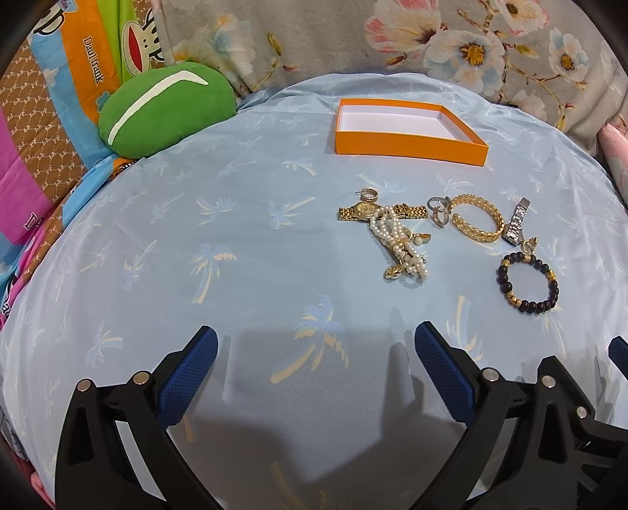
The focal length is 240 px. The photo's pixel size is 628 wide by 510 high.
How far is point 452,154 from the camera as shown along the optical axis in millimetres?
253

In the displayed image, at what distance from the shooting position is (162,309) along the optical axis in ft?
0.49

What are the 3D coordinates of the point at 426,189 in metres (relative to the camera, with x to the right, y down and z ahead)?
(0.114, -0.066, 0.220)

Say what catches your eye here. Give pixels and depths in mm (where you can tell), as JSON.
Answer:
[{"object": "blue palm-print sheet", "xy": [236, 243], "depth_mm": 189}, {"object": "green cushion", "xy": [165, 110], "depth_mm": 388}, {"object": "gold watch", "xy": [381, 212], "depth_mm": 186}, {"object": "pearl strands", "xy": [400, 247]}, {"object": "gold ring", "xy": [369, 193]}, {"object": "orange box", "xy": [408, 145], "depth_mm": 259}]

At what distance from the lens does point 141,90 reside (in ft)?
1.16

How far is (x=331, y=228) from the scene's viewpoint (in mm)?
192

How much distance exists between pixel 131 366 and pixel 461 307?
226 mm

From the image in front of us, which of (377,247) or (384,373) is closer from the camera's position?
(384,373)

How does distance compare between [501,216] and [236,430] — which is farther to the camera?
[501,216]

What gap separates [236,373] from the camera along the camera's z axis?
0.12m

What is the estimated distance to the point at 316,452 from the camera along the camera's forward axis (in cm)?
8.7

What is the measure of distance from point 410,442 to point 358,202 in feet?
0.62

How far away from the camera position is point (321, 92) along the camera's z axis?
45.8 centimetres

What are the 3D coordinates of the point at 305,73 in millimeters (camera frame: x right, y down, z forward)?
(-21, -447, 475)

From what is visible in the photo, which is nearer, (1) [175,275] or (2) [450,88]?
(1) [175,275]

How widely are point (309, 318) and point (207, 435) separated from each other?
9.3 centimetres

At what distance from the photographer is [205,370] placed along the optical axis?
0.10 metres

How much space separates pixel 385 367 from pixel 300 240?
0.11m
